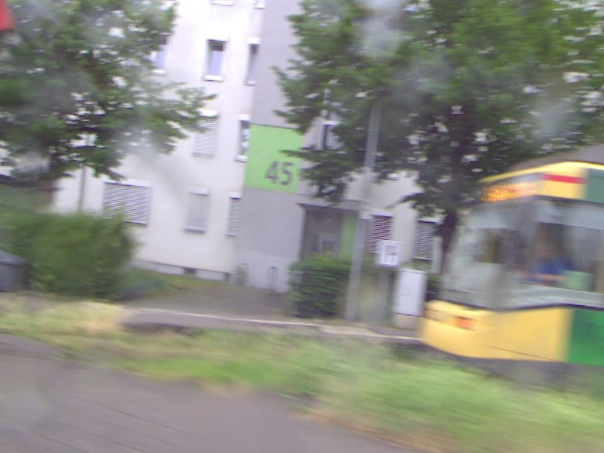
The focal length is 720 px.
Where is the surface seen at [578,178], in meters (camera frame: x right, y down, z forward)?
(3.39, -0.56, 8.77)

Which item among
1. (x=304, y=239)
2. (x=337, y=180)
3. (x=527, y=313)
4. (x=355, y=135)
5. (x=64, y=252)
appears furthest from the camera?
(x=304, y=239)

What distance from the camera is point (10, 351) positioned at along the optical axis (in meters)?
8.07

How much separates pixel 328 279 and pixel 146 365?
7.34 m

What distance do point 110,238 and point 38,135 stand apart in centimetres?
326

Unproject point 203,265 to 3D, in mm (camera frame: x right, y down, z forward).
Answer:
(-3512, 1368, 25759)

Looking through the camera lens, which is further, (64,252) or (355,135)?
(355,135)

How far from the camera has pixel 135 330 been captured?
1076 centimetres

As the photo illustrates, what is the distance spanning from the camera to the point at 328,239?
102 feet

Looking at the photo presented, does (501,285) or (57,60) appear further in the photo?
(57,60)

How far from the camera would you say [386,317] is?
568 inches

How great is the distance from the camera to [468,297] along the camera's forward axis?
953 centimetres

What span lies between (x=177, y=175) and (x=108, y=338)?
1671 centimetres

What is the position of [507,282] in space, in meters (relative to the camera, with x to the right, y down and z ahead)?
(2.54, 0.66, 8.80)

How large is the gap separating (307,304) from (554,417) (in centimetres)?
910

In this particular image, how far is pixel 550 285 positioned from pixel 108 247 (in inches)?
341

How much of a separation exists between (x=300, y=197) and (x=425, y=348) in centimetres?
1120

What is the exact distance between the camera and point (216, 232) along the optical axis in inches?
1014

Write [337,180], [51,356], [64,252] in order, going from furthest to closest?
[337,180] > [64,252] > [51,356]

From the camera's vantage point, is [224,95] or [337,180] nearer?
[337,180]

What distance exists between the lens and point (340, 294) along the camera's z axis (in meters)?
14.9

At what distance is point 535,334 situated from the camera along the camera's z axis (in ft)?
28.5

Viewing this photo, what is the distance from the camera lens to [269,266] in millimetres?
23255
